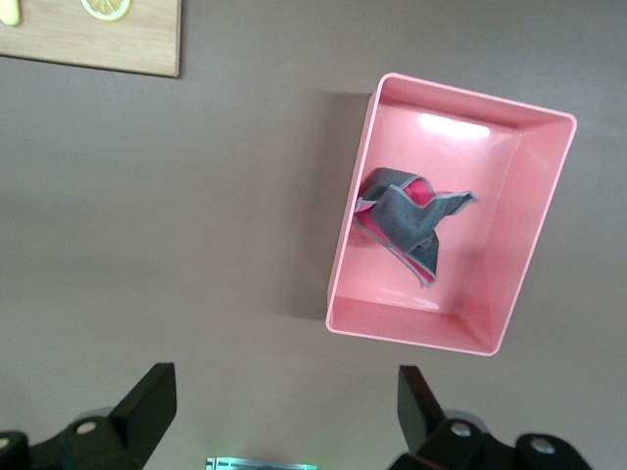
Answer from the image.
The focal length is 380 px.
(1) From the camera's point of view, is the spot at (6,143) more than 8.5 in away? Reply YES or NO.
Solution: YES
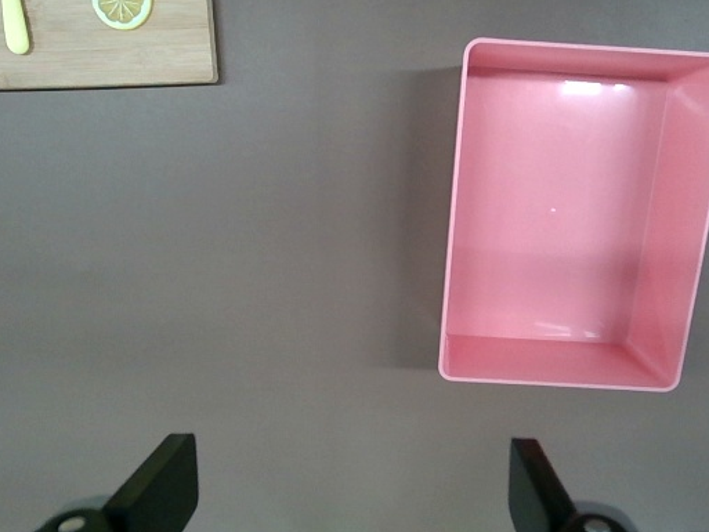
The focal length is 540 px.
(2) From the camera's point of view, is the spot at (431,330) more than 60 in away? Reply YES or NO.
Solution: NO
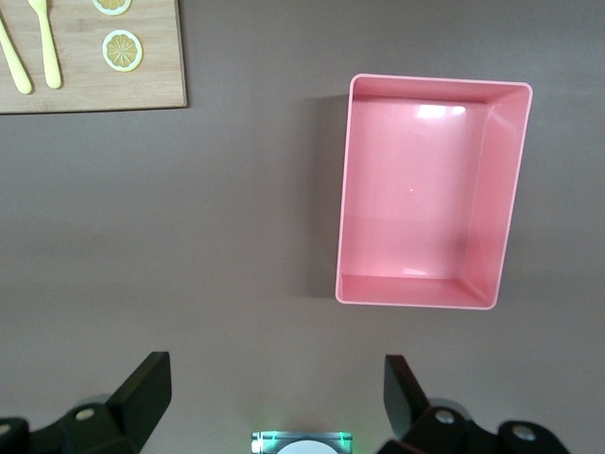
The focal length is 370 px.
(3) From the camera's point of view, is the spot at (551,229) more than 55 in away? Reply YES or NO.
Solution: NO
